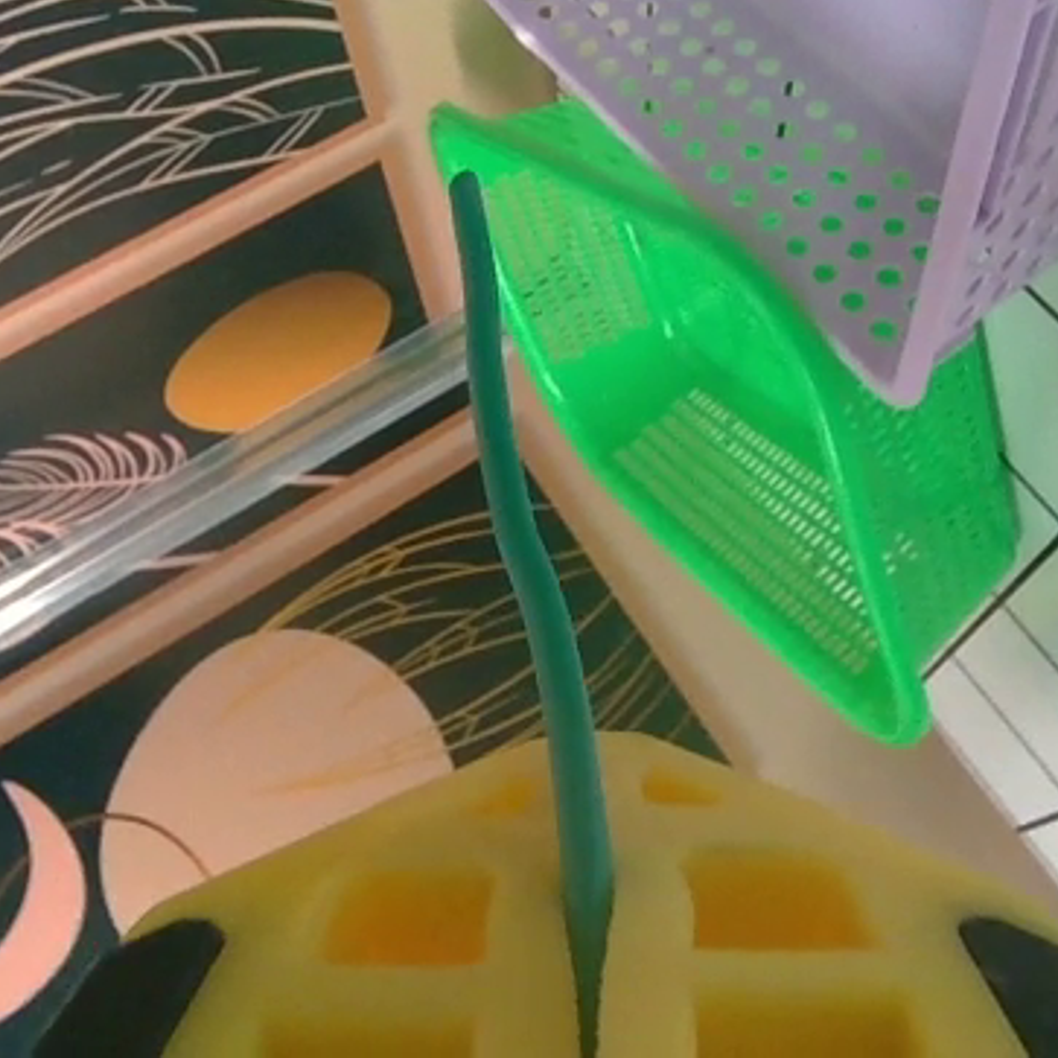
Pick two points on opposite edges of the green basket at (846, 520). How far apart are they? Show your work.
Physical span ≈ 32.1 cm
Edge pixels: (474, 118), (984, 596)
Apparent span = sqrt((984 - 474)^2 + (596 - 118)^2) = 699 px
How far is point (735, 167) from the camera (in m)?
0.419
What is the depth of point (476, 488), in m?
0.916
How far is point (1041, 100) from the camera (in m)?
0.280
